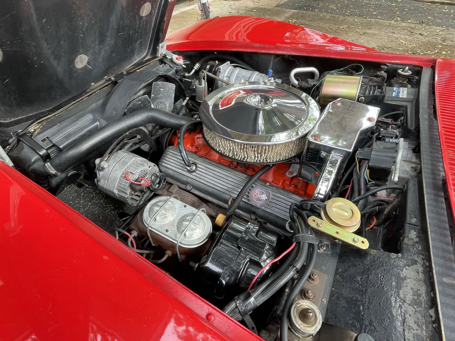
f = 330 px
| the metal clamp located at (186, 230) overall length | 5 inches |
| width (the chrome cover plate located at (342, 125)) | 5 inches |
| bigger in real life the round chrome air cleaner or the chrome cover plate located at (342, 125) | the round chrome air cleaner |
